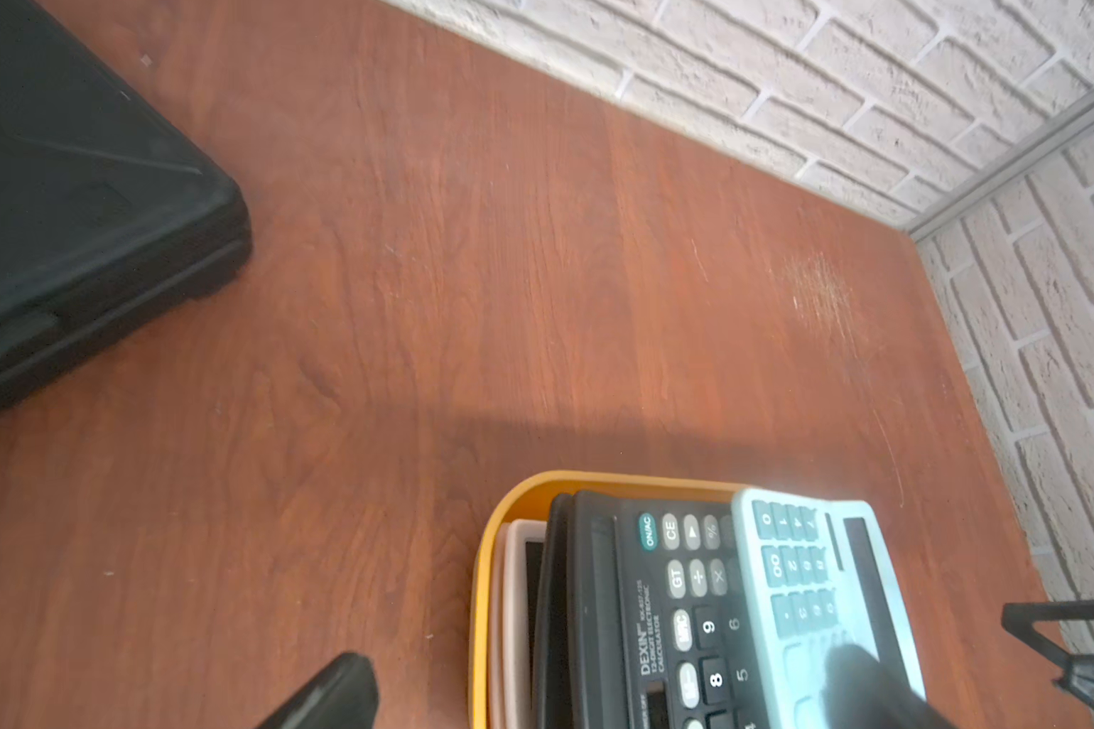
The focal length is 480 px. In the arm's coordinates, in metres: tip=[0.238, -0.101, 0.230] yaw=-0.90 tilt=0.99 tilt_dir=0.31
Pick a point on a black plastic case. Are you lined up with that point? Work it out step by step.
Black plastic case: pixel (91, 224)
Spot straight below the gripper: (419, 641)
Gap right in the image ~ -0.182 m
Gap up in the image ~ 0.168 m
Image right, in the arm's axes = (cos(yaw), sin(yaw)) = (cos(-0.90), sin(-0.90)) = (0.622, -0.783)
Image up, in the arm's axes = (-sin(yaw), cos(yaw)) = (0.783, 0.622)
Move = gap right * image right + gap up * image up = -0.182 * (0.622, -0.783) + 0.168 * (0.783, 0.622) = (0.018, 0.247) m
New position = tip + move = (0.238, -0.101) + (0.018, 0.247) = (0.256, 0.146) m
Distance to move = sqrt(0.018**2 + 0.247**2) = 0.248 m
Lined up (within 0.02 m)? 0.248 >= 0.02, so no
